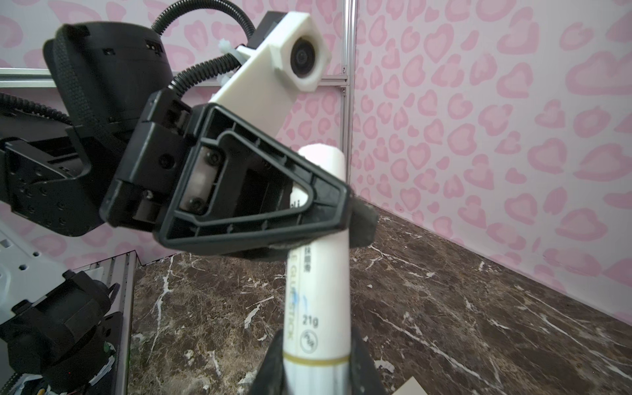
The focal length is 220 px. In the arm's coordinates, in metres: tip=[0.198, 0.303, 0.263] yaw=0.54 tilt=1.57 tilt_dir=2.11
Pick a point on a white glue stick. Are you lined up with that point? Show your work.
White glue stick: at (318, 308)
Going straight down, the gripper lands at: (311, 324)
Gap right in the picture ~ 0.003 m
Gap up in the picture ~ -0.011 m (measured parallel to the ground, though from here the point appears above the landing spot)
Picture right, in the arm's axes = (cos(yaw), sin(yaw)) = (cos(0.54), sin(0.54)) = (0.858, 0.514)
Picture up, in the arm's axes = (-sin(yaw), cos(yaw)) = (-0.514, 0.858)
Move = gap right * picture right + gap up * picture up = 0.003 * (0.858, 0.514) + (-0.011) * (-0.514, 0.858) = (0.008, -0.008) m
Goal = tip + move = (0.198, 0.303) + (0.008, -0.008) = (0.206, 0.295) m
Length of the move = sqrt(0.008**2 + (-0.008)**2) = 0.011 m
Lined up (within 0.02 m)? 0.011 < 0.02, so yes
